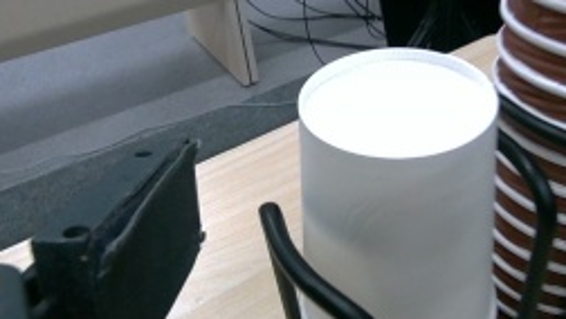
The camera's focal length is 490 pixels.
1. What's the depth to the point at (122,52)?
~2072 mm
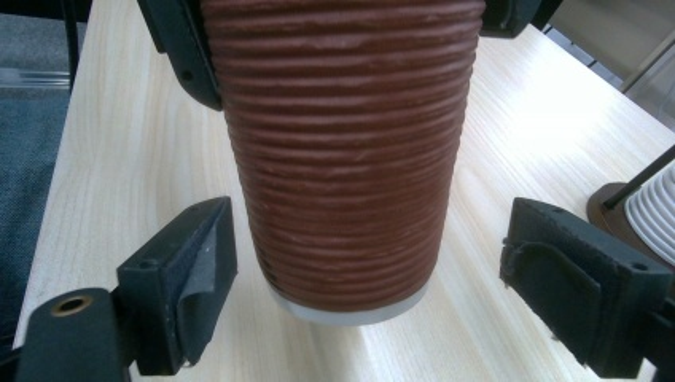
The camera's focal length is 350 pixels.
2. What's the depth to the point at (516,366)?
~170 mm
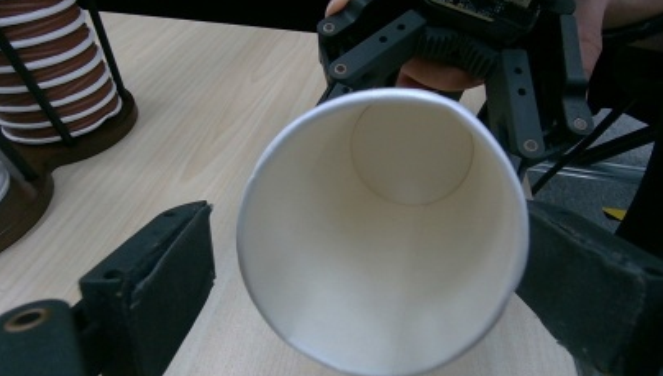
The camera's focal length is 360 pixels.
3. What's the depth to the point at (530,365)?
~179 mm
